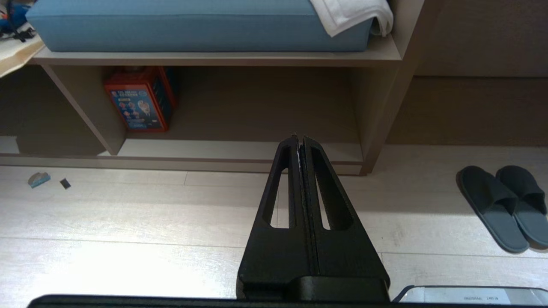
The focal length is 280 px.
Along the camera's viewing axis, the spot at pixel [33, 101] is 103.9 centimetres out.
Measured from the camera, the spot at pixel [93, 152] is 89.7 centimetres away.
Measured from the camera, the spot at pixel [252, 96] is 103.0 centimetres away.
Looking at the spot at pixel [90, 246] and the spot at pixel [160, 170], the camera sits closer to the spot at pixel [90, 246].
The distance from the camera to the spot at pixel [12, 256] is 76.4 centimetres.
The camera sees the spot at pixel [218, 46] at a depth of 59.7 centimetres.
